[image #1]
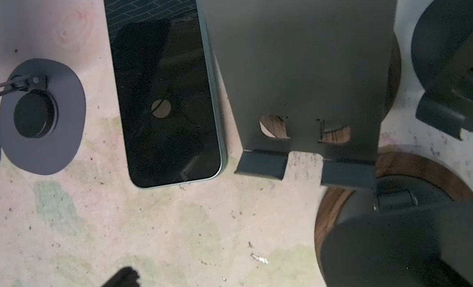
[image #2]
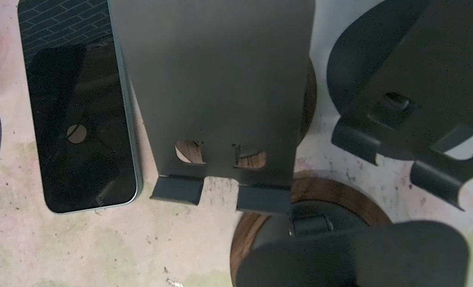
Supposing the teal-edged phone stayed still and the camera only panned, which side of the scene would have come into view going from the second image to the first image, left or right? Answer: left
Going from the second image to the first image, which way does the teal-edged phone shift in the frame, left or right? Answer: right
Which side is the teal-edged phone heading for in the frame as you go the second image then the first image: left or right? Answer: right
